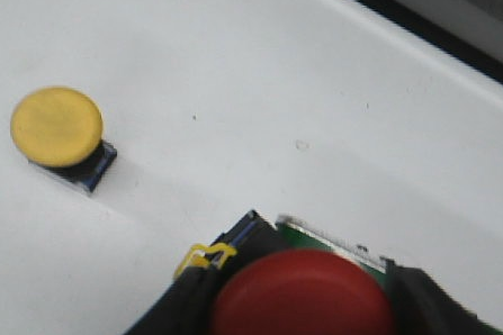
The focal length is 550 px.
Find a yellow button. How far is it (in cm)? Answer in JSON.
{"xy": [55, 128], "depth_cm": 24.3}
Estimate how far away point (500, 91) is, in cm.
39.9
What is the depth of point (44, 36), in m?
0.32
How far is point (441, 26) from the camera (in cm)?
38.6
